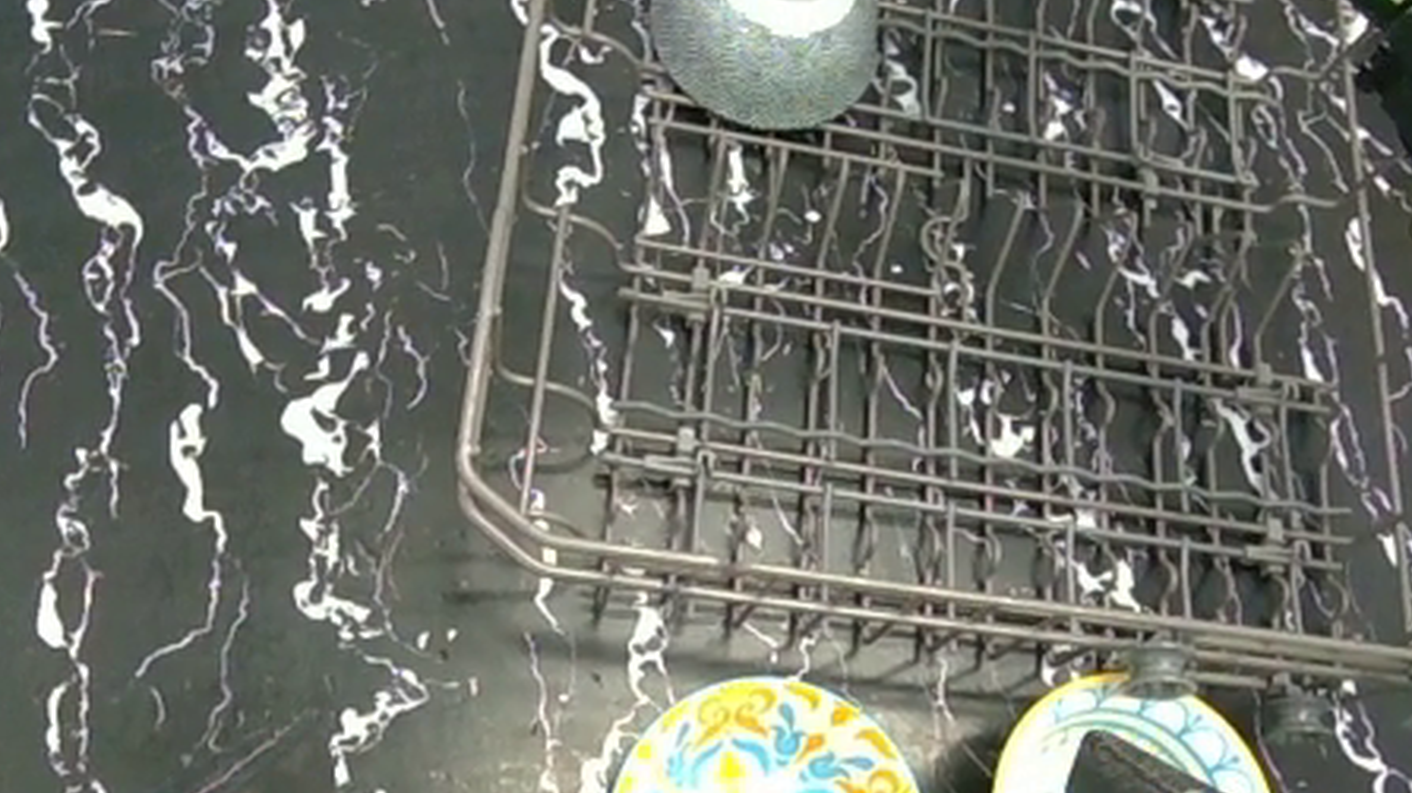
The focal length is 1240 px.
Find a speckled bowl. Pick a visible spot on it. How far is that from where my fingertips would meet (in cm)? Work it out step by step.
Where the fingertips would meet: at (694, 741), depth ≈ 14.9 cm
Speckled bowl: at (766, 4), depth ≈ 57.0 cm
Ahead = object depth - fingertip depth = 57.0 - 14.9 = 42.1 cm
Right of the fingertips ≈ 2.8 cm
Down from the fingertips ≈ -28.7 cm
Total distance = sqrt(ahead^2 + right^2 + down^2) = sqrt(42.1^2 + 2.8^2 + (-28.7)^2) = 51.0 cm
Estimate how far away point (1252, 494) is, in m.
0.606
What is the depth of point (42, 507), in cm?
49.9
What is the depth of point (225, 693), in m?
0.490
